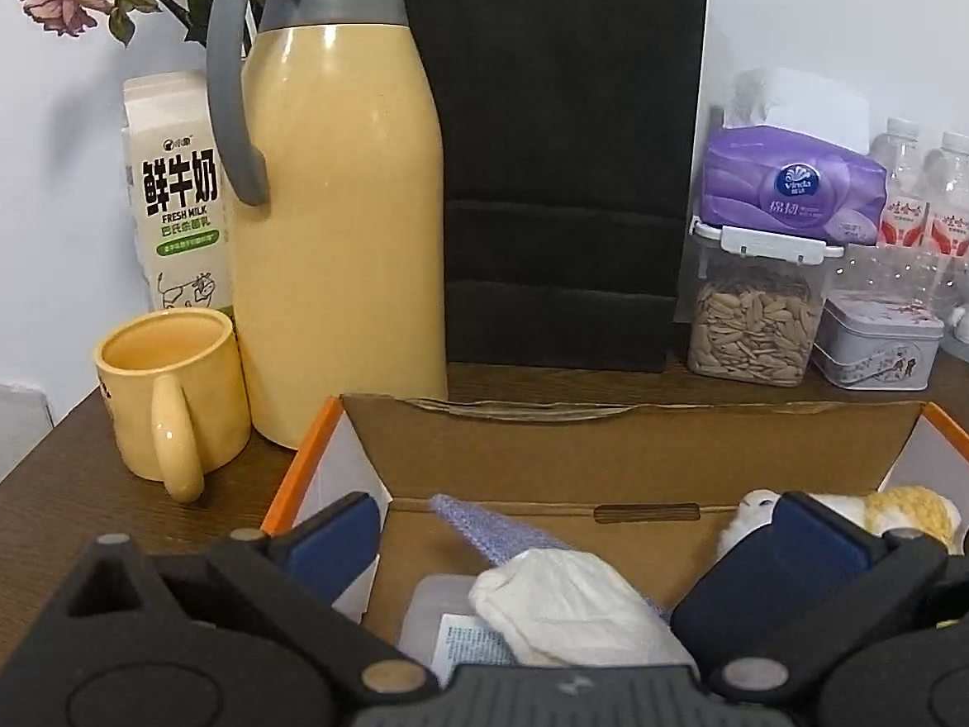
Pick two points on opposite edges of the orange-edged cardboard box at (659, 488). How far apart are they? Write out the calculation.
Actual size ≈ 9.7 cm
Endpoints: (658, 602), (660, 405)
Apparent size = √((660 − 658)² + (602 − 405)²) = 197 px
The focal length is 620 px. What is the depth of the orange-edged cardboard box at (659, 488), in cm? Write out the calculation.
Distance from the camera = focal length × actual size ÷ apparent size = 620 × 9.7 ÷ 197 = 30.5 cm
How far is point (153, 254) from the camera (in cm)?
36.7
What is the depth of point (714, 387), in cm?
47.5
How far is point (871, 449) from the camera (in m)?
0.325
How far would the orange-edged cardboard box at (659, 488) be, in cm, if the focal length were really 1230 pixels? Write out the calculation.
Distance from the camera = focal length × actual size ÷ apparent size = 1230 × 9.7 ÷ 197 = 60.6 cm
